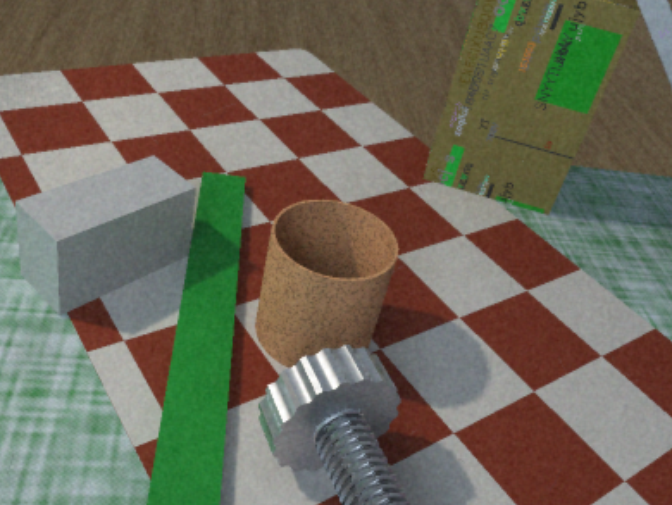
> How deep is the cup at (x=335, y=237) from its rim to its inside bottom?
4.3 cm
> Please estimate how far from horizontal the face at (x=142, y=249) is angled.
90°
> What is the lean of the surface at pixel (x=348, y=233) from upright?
0°
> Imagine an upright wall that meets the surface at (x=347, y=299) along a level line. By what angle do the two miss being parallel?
0°
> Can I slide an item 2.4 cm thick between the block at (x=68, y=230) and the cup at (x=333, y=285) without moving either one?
yes
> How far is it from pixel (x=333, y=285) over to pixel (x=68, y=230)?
10.6 cm
